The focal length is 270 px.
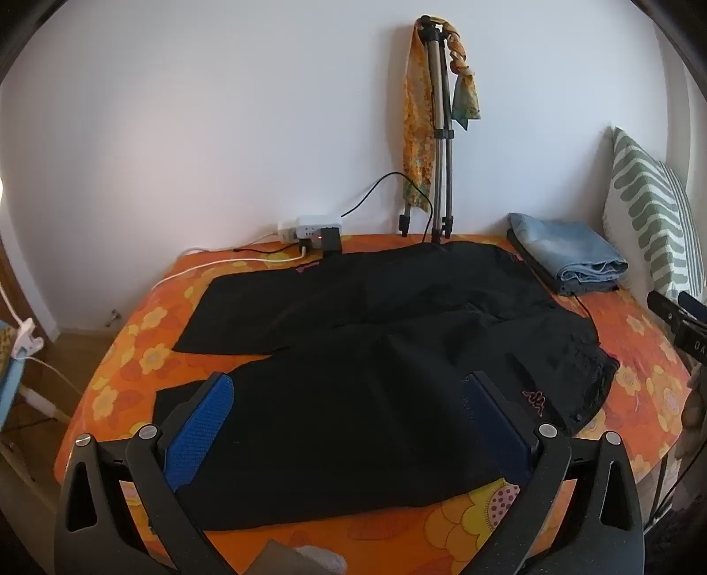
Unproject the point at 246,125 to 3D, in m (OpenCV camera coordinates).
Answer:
(-0.222, -0.358, 0.471)

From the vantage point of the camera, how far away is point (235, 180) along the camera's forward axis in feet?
1.783

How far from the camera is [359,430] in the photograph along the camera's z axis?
232 millimetres

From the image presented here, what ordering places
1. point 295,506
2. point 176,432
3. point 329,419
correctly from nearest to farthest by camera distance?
point 176,432
point 295,506
point 329,419

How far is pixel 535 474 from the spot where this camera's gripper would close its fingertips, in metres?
0.099

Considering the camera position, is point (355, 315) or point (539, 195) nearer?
point (355, 315)

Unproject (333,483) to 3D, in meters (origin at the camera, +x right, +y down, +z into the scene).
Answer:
(-0.014, 0.167, 0.196)

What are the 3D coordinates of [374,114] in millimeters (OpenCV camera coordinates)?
(51, -366, 468)

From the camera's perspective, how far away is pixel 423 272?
1.430ft

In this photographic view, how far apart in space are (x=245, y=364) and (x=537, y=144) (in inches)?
30.05

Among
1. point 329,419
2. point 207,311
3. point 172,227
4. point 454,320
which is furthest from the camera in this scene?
point 172,227

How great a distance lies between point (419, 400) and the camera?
247 millimetres

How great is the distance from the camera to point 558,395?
23.6 cm

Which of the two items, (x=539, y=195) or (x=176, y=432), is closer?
(x=176, y=432)

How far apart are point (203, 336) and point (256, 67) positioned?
53.6 cm

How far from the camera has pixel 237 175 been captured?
536 mm

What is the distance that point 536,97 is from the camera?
0.399 meters

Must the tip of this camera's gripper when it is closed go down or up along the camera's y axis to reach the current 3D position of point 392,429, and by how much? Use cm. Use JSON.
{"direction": "down", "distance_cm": 9.3}

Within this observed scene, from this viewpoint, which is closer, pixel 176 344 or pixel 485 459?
pixel 485 459

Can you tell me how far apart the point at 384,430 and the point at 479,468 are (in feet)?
0.330

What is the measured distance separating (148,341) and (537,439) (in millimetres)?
520

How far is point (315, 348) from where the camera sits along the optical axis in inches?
12.10

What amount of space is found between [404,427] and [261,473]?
144mm

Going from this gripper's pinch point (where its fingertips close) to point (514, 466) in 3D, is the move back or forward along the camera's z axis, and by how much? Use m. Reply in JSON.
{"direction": "back", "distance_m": 0.073}

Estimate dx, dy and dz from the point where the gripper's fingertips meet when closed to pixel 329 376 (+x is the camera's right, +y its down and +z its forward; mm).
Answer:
(-21, 54, 149)

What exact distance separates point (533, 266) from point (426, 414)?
454 mm

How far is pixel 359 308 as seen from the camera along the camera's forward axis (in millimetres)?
379
